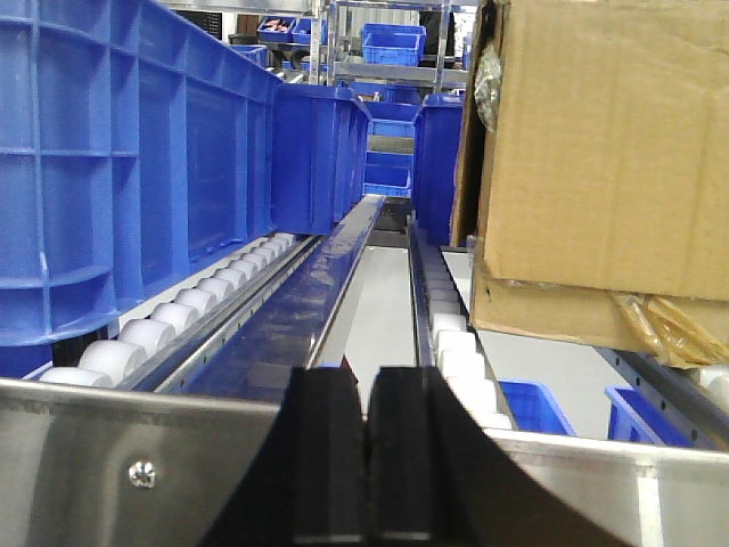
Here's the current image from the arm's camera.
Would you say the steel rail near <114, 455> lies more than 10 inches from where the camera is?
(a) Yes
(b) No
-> b
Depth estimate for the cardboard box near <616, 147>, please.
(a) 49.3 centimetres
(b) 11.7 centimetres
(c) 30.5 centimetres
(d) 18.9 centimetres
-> c
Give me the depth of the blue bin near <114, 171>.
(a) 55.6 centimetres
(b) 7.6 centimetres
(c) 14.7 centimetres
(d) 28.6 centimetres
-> d
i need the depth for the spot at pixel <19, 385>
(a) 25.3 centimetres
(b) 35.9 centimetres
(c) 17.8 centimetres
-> c
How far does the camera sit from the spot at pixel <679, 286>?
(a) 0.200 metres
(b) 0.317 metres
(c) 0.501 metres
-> b
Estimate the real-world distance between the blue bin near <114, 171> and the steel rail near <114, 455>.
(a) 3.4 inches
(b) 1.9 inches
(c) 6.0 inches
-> c
